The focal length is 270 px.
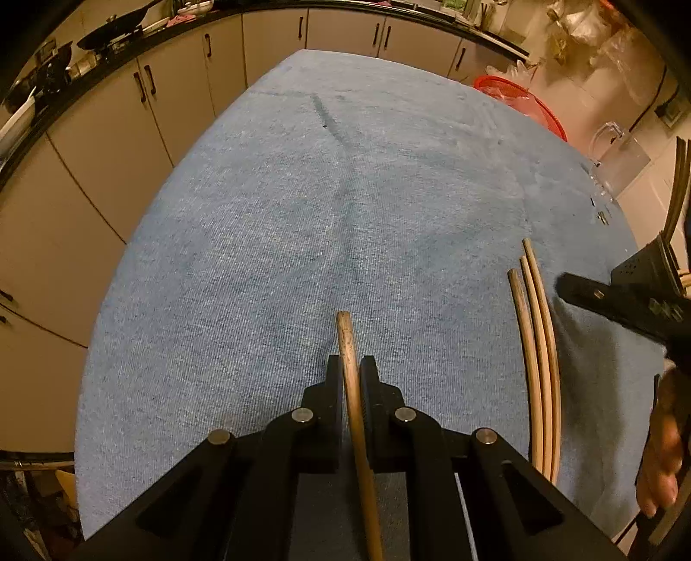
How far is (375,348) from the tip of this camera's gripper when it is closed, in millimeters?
18

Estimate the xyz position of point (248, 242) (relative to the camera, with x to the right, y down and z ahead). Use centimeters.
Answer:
(-5.6, -3.2, 14.5)

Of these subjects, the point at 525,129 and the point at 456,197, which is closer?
the point at 456,197

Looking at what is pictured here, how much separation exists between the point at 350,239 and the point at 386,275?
31 millimetres

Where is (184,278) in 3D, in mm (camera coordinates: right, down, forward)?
(-91, -10, 131)

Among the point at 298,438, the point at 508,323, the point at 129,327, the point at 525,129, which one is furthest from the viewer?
the point at 525,129

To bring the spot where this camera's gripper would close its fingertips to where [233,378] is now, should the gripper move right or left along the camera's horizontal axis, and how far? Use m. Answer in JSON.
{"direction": "left", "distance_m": 0.054}

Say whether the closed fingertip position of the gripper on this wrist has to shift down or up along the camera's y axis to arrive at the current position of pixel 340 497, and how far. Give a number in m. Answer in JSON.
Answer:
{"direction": "down", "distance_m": 0.062}

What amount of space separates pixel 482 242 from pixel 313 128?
0.168 m

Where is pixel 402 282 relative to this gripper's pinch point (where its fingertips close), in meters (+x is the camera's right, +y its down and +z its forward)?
(0.033, -0.043, 0.018)

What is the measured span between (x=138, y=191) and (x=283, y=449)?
3.383 feet

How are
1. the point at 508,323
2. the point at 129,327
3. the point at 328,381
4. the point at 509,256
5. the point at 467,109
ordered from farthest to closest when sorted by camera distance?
1. the point at 467,109
2. the point at 509,256
3. the point at 508,323
4. the point at 129,327
5. the point at 328,381

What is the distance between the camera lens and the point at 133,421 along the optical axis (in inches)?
3.77

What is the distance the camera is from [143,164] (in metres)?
0.647

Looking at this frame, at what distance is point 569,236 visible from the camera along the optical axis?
0.201 meters

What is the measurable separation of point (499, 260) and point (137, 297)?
0.240m

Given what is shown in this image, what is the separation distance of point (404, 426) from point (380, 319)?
0.246 ft

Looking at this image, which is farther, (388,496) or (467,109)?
(467,109)

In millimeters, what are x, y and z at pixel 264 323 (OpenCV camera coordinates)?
(-40, 14, 129)

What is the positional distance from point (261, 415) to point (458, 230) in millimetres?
168

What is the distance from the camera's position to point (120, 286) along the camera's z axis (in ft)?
0.398

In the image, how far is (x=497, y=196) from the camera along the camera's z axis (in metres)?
0.197

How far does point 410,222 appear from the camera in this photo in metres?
0.167

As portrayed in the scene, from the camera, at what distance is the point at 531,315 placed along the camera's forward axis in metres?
0.155

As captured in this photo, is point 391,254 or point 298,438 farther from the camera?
point 391,254

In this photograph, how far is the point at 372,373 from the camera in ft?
0.335

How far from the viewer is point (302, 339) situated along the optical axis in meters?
0.129
